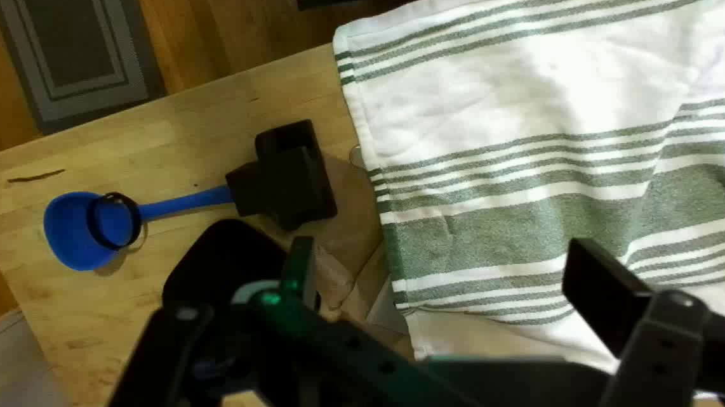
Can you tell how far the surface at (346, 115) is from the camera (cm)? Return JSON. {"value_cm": 44.6}
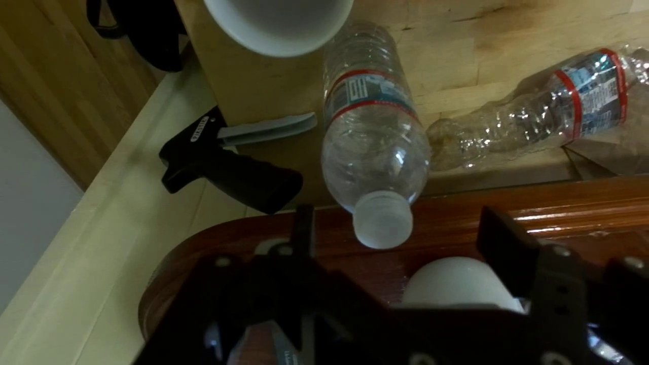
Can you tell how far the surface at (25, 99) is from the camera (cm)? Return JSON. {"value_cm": 133.9}
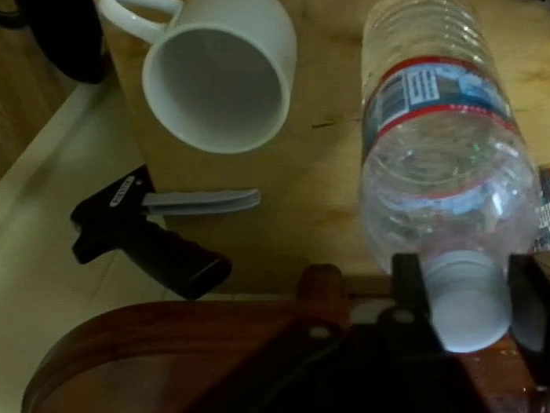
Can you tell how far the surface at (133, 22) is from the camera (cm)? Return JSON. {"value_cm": 34.0}
